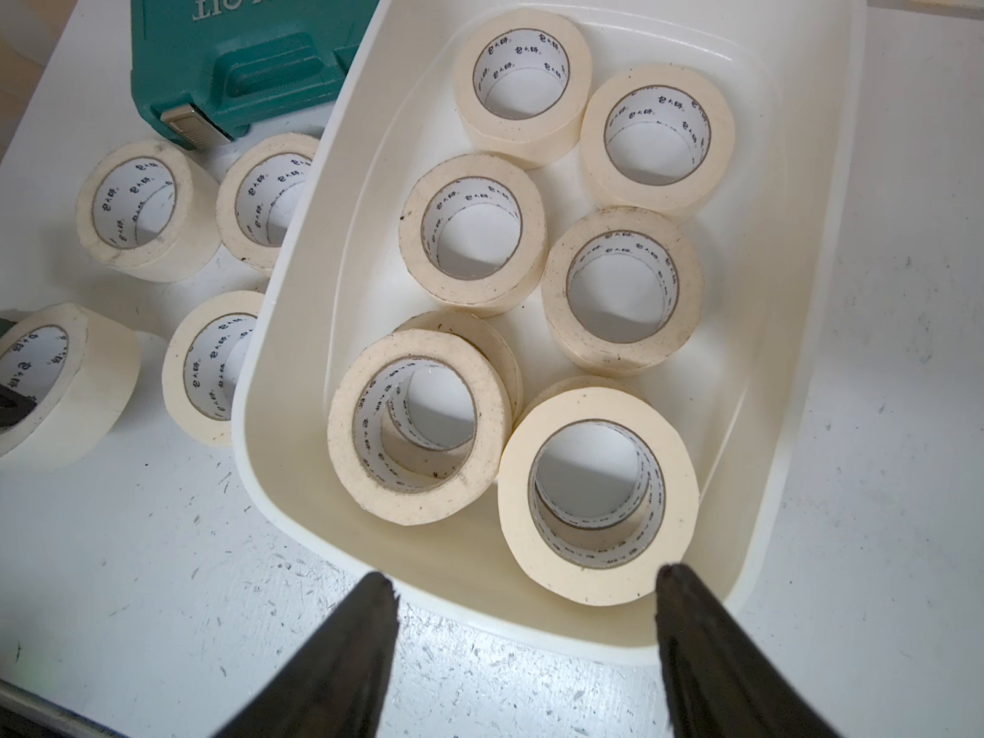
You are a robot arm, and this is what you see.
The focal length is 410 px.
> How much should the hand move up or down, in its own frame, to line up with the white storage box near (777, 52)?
Move the gripper 148 mm up.
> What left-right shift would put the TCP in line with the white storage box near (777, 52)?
208 mm right, approximately.
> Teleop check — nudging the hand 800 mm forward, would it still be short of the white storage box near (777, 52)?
No
